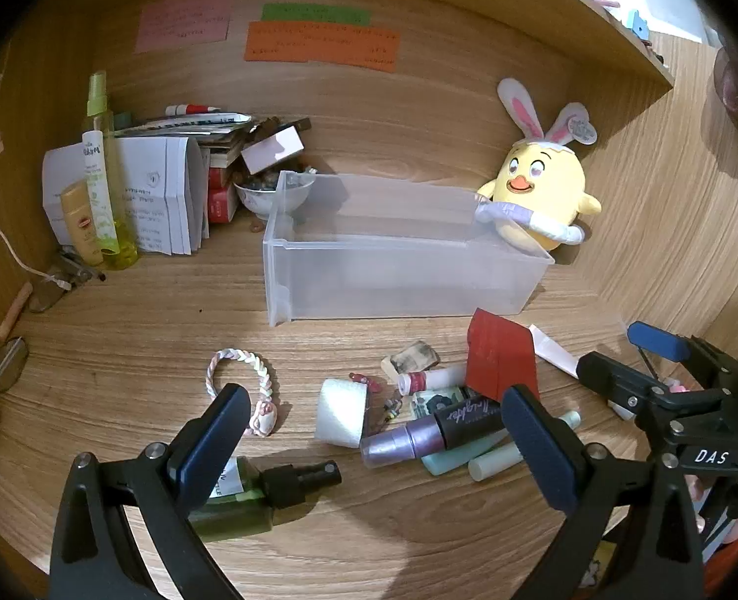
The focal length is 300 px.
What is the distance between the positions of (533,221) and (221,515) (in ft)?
1.386

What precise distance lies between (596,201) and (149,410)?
1.676 feet

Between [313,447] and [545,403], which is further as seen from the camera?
[545,403]

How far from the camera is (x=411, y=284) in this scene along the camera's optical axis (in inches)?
9.58

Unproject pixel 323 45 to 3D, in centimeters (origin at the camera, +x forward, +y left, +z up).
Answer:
(29.7, 6.4, 34.1)

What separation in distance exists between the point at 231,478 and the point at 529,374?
0.188 metres

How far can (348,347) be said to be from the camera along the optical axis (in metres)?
0.235

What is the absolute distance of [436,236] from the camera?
1.304 feet

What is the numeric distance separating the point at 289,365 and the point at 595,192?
49.3 cm

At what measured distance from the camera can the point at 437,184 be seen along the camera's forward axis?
0.468 m

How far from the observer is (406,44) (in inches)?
12.24

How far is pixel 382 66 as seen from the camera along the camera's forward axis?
331mm

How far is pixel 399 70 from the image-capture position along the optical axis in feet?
1.107

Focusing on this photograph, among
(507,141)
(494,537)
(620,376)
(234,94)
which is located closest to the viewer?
(620,376)

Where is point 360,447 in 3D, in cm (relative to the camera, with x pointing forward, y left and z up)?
(15.7, 0.5, -8.3)

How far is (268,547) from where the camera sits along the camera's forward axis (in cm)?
11.3

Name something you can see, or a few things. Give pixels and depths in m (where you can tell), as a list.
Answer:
- white foam block (341, 413): 0.152 m
- purple cosmetic tube (410, 437): 0.153 m
- green spray bottle (242, 504): 0.103 m
- braided bracelet (238, 376)

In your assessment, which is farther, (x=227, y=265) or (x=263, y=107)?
(x=263, y=107)
